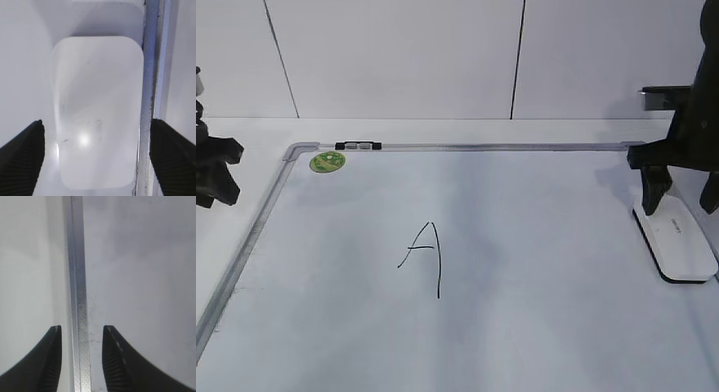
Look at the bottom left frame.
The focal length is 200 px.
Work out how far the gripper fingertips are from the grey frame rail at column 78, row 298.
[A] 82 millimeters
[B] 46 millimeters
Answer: A
